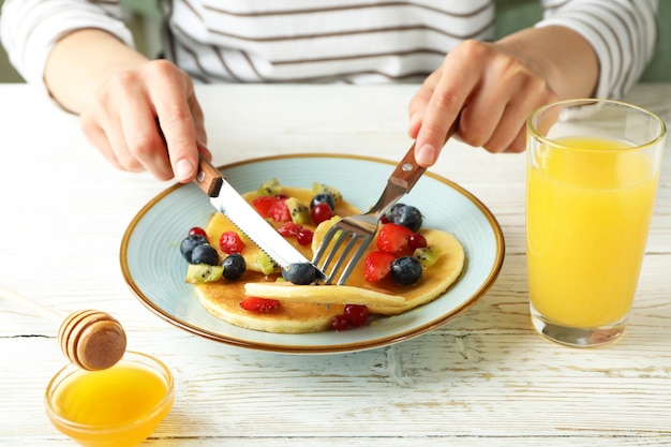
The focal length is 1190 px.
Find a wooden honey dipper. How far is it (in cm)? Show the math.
Position in the image: (92, 339)
Edge pixels: (60, 327), (123, 352)
Apparent span = √((123 − 60)² + (352 − 327)²) = 68 px
Physical span ≈ 3.7 cm
Depth = focal length × physical span ÷ apparent span = 1190 × 3.7 ÷ 68 = 64.8 cm
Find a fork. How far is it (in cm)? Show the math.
Position in the image: (363, 224)
Edge pixels: (323, 282), (414, 145)
Apparent span = √((414 − 323)² + (282 − 145)²) = 164 px
Physical span ≈ 10.6 cm
Depth = focal length × physical span ÷ apparent span = 1190 × 10.6 ÷ 164 = 76.9 cm
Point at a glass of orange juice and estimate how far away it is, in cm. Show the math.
Position in the image: (589, 215)
Edge pixels: (576, 344), (599, 100)
Apparent span = √((599 − 576)² + (344 − 100)²) = 245 px
Physical span ≈ 14.5 cm
Depth = focal length × physical span ÷ apparent span = 1190 × 14.5 ÷ 245 = 70.4 cm
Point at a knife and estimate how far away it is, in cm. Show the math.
Position in the image: (245, 215)
Edge pixels: (198, 169), (318, 270)
Apparent span = √((318 − 198)² + (270 − 169)²) = 157 px
Physical span ≈ 10.4 cm
Depth = focal length × physical span ÷ apparent span = 1190 × 10.4 ÷ 157 = 78.8 cm
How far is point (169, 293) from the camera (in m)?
0.756
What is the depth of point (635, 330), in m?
0.743
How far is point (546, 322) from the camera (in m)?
0.734
